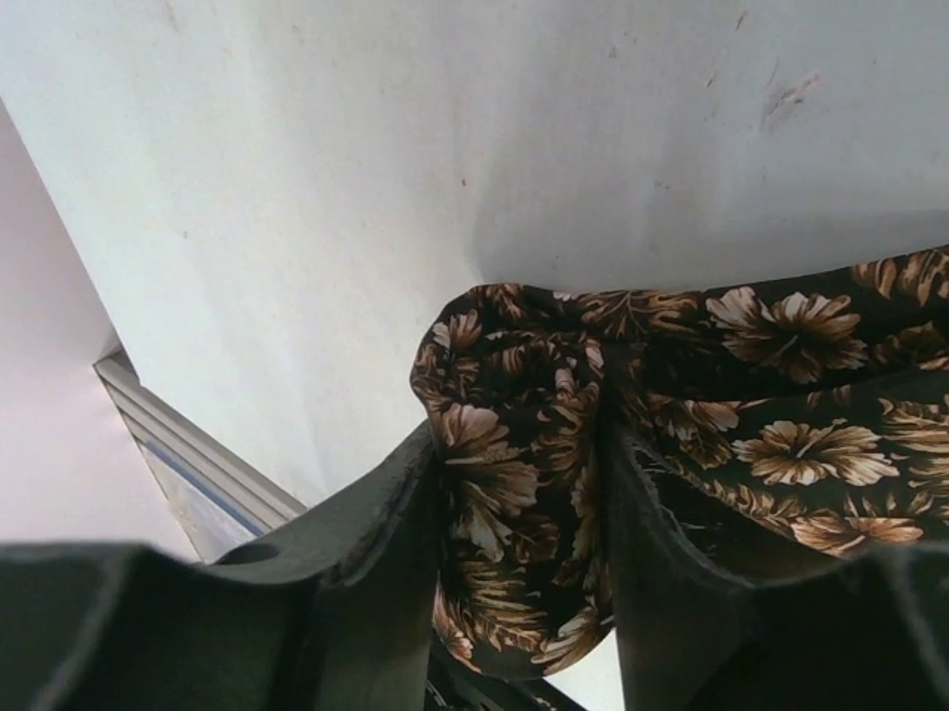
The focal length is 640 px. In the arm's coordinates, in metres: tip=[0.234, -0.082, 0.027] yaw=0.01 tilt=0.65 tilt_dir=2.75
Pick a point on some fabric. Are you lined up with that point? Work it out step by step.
Fabric: pixel (905, 399)
Spot straight below the gripper: (570, 389)
Gap right in the picture ~ 0.068 m
Gap up in the picture ~ 0.039 m
Picture right, in the arm's axes = (cos(yaw), sin(yaw)) = (cos(0.01), sin(0.01)) = (1.000, 0.010)
Picture up, in the arm's axes = (-sin(yaw), cos(yaw)) = (-0.010, 1.000)
Move = gap right * picture right + gap up * picture up = 0.068 * (1.000, 0.010) + 0.039 * (-0.010, 1.000) = (0.068, 0.040) m
New position = tip + move = (0.234, -0.082) + (0.068, 0.040) = (0.302, -0.042) m
Length of the move = sqrt(0.068**2 + 0.040**2) = 0.079 m
Lined up (within 0.02 m)? 0.079 >= 0.02, so no
